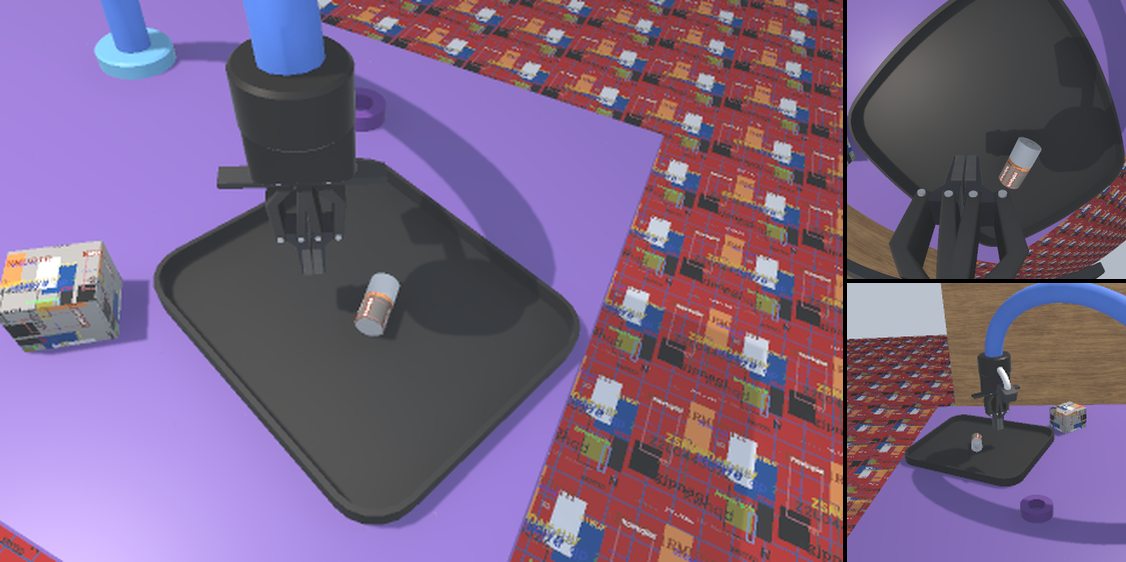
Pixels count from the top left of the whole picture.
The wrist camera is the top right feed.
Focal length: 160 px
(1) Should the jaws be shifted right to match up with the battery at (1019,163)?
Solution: Yes.
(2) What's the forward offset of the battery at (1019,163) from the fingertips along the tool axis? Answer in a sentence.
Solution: In the pointing direction, the distance still to close between the jaws and the battery at (1019,163) is 0.9 inches.
